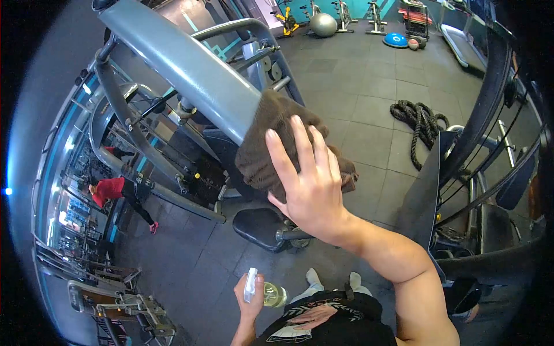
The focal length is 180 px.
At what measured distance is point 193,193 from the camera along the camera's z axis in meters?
1.59

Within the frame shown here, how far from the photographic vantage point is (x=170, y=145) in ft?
4.57

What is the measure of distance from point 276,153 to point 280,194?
5.9cm

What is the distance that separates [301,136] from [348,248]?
0.17m

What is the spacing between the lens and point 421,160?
1241mm

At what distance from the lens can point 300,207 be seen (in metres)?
0.22

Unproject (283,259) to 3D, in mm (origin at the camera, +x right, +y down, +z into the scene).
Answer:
(26, 726, 1364)

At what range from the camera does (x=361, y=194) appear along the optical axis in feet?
4.71

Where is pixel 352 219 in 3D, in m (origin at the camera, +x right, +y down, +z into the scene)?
(0.107, 0.069, 0.240)

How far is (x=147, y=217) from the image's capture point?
2110mm

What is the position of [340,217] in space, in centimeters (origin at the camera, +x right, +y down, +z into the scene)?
(8.4, 6.2, 23.3)

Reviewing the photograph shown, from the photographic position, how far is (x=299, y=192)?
0.21m

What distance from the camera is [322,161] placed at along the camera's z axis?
0.741 feet

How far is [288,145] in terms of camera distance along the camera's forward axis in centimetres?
22.0
